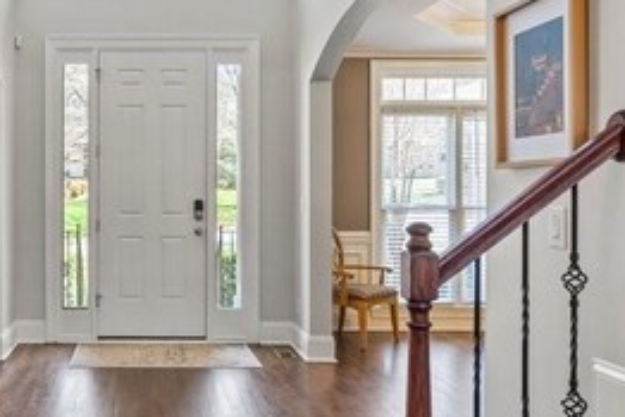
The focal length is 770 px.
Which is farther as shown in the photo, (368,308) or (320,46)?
(368,308)

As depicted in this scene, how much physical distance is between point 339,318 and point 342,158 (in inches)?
60.7

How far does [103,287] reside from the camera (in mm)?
5635

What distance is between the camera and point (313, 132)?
5.38m

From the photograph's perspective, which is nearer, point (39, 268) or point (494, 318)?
point (494, 318)

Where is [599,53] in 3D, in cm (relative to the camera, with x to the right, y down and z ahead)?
(72, -40, 219)

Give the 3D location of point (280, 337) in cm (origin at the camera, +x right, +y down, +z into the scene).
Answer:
(-27, 97, 586)

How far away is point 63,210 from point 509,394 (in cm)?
384

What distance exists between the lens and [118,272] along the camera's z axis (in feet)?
18.5

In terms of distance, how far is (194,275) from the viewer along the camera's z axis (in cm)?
577

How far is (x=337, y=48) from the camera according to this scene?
4993 mm

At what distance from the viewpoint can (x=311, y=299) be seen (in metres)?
5.46

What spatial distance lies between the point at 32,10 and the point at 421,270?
4492mm

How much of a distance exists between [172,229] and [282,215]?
2.73ft

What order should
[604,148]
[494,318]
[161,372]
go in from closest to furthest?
[604,148] < [494,318] < [161,372]

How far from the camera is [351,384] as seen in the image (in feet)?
15.9

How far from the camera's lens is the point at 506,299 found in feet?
8.97

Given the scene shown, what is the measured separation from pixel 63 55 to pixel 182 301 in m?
2.07

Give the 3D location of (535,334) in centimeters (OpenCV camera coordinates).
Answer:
(63, 37, 249)

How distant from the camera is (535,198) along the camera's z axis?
199 cm

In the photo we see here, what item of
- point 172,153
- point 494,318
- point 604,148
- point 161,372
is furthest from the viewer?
point 172,153

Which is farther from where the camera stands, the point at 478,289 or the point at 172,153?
the point at 172,153

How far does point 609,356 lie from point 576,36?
0.83 metres
